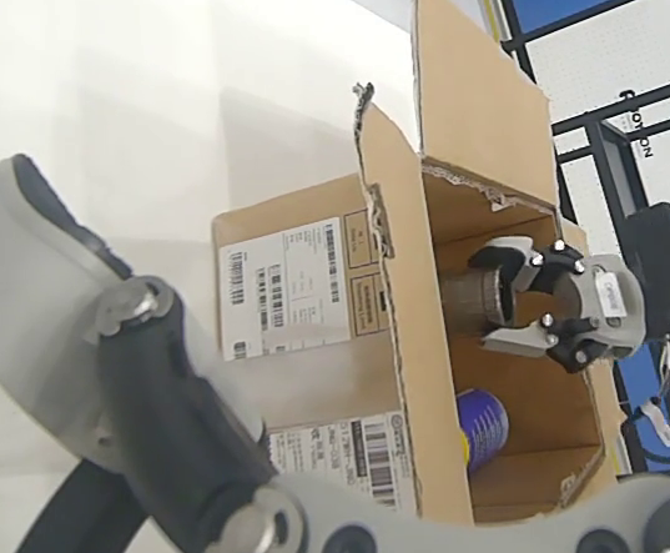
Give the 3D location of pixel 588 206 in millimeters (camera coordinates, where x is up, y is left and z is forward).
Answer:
(346, -1366, 3098)

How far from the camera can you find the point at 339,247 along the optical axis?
1.118ft

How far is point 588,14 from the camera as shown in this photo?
293.6cm

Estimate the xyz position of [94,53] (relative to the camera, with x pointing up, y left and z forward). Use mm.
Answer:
(135, 147, 380)

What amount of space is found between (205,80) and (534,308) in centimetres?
33.4

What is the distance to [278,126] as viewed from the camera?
50.8 centimetres

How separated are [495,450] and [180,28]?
1.420ft

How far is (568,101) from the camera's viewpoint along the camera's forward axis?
3.076 metres

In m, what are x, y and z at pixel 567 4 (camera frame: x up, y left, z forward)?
(1.511, -1.278, 3.005)

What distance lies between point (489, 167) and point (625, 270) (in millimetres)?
133

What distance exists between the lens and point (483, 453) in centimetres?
52.9

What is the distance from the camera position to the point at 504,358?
56.5cm

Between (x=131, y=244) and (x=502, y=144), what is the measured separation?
10.49 inches

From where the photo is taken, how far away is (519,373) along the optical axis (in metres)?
0.559

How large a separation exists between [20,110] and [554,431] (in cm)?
47.4

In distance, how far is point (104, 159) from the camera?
37.9cm

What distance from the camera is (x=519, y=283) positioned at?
0.451 meters
